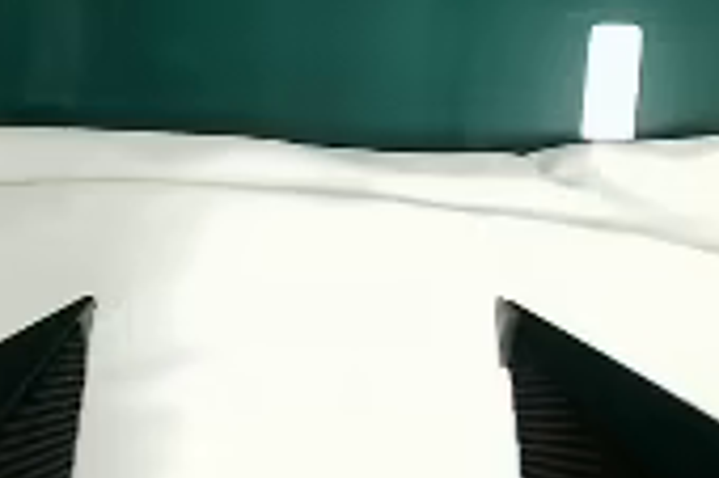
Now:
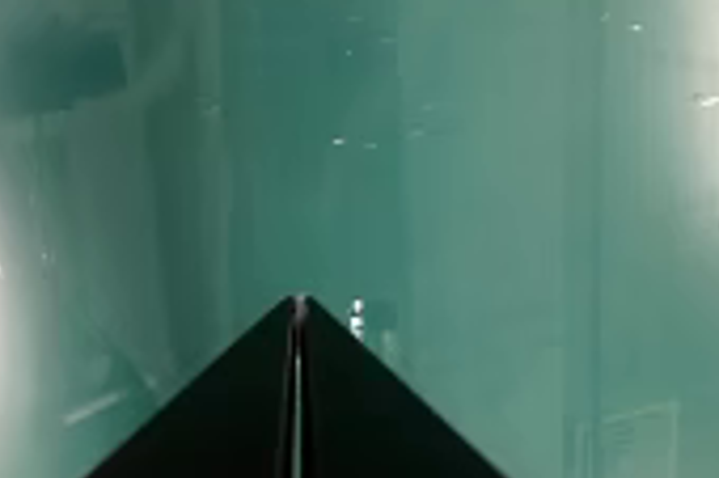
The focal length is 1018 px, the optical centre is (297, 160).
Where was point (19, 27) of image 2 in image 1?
out of view
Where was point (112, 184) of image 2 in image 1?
out of view
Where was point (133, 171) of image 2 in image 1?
out of view
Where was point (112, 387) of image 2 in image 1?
out of view
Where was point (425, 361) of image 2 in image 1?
out of view
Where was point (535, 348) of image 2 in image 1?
out of view
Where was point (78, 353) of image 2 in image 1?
out of view
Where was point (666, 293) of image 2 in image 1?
out of view
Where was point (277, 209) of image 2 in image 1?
out of view
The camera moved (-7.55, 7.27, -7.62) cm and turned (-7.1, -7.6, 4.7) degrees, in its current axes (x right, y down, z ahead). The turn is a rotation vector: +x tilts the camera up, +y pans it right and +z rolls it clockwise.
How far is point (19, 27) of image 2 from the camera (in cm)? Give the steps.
Same point in image 1: out of view, so can't triangulate
Depth by eye: about 34.8 cm
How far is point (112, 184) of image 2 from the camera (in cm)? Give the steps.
Same point in image 1: out of view, so can't triangulate
Depth by eye: about 36.9 cm
